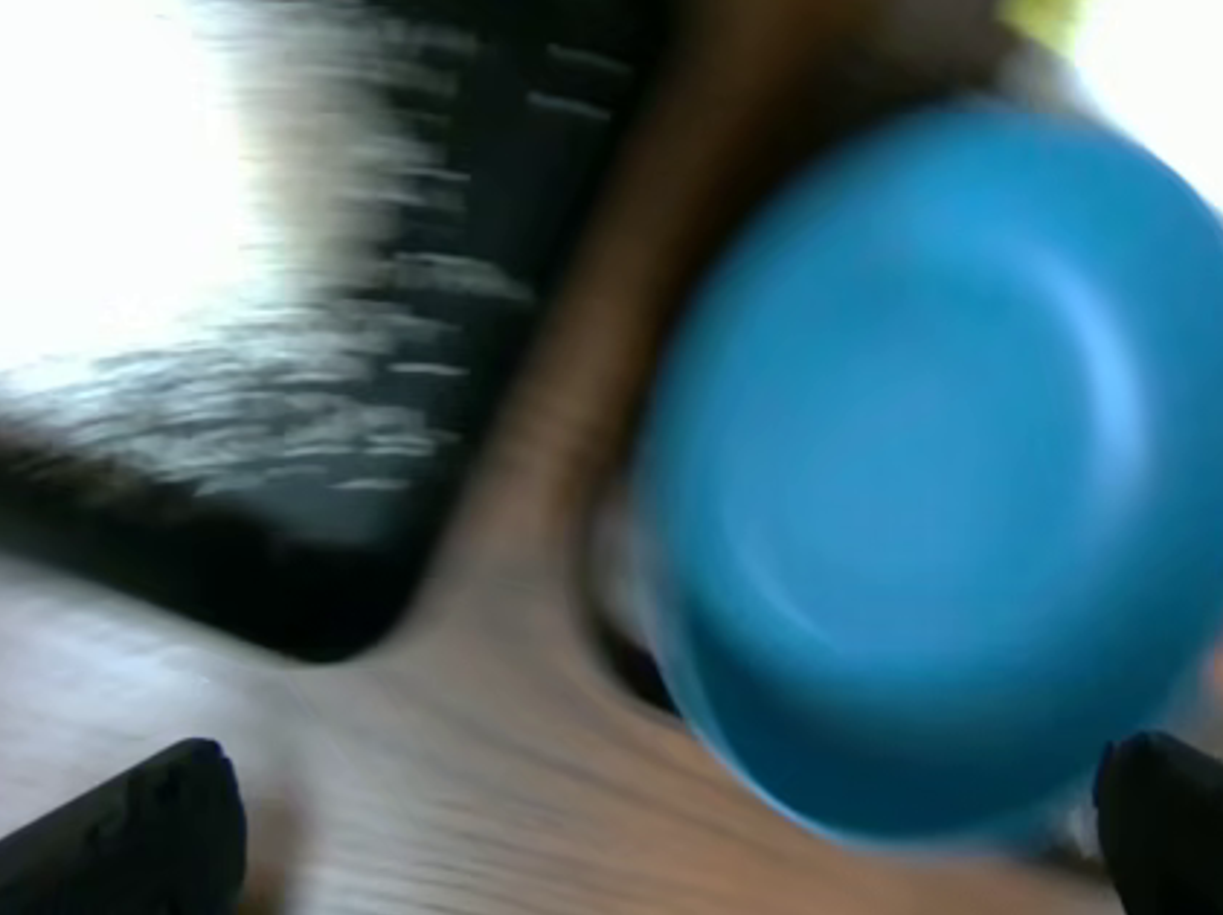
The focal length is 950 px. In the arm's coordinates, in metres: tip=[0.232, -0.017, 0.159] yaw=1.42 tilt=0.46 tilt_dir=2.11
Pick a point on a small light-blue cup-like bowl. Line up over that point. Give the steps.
Small light-blue cup-like bowl: at (963, 477)
Spot straight below the gripper: (432, 478)
Gap right in the picture ~ 0.167 m
Gap up in the picture ~ -0.009 m
Picture right, in the arm's axes = (cos(yaw), sin(yaw)) = (cos(1.42), sin(1.42)) = (0.150, 0.989)
Picture up, in the arm's axes = (-sin(yaw), cos(yaw)) = (-0.989, 0.150)
Move = gap right * picture right + gap up * picture up = 0.167 * (0.150, 0.989) + (-0.009) * (-0.989, 0.150) = (0.034, 0.164) m
New position = tip + move = (0.232, -0.017) + (0.034, 0.164) = (0.266, 0.147) m
Length of the move = sqrt(0.034**2 + 0.164**2) = 0.167 m
Lined up already (within 0.02 m)? 0.167 >= 0.02, so no
